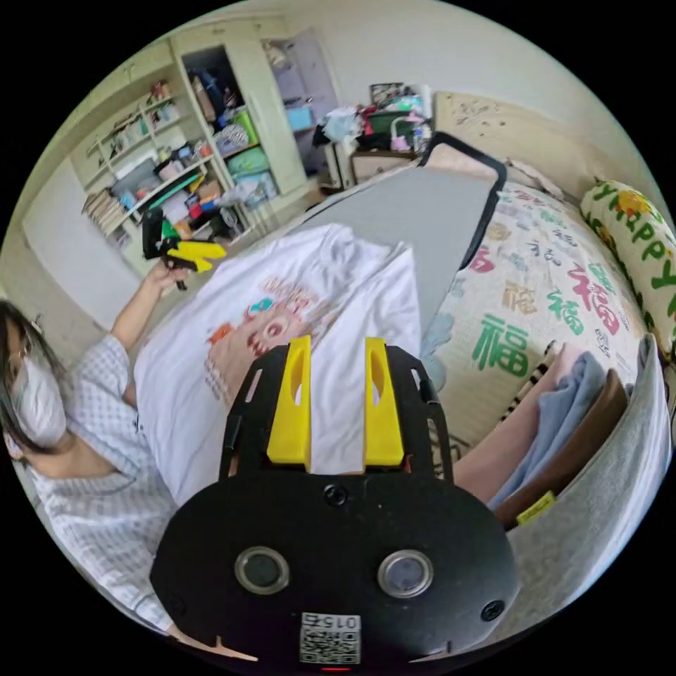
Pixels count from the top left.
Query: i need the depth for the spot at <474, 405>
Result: 8.8 inches
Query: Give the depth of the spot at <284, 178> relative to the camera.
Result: 70.4 inches
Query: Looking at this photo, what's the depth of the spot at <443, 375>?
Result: 10.0 inches
